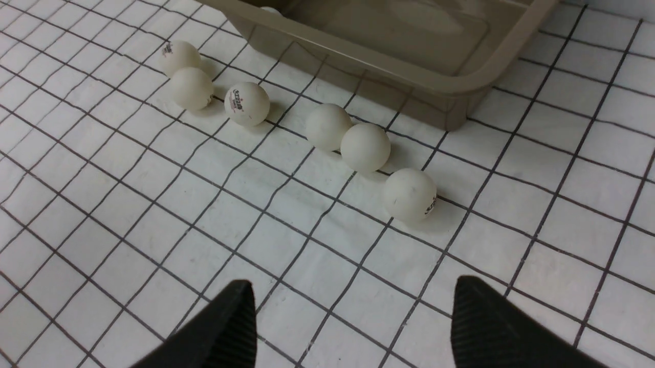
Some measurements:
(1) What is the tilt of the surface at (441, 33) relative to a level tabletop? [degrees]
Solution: 1°
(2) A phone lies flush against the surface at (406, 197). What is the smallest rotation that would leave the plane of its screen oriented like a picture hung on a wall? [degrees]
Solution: 65°
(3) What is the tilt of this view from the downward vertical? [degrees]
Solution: 31°
